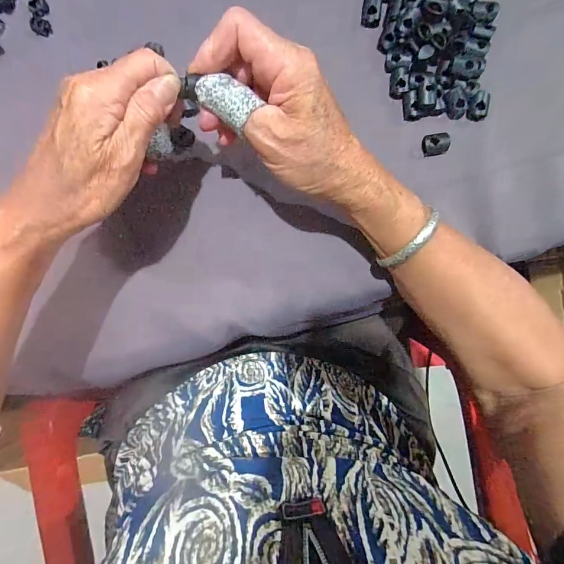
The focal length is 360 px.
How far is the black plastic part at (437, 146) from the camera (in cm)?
29.9
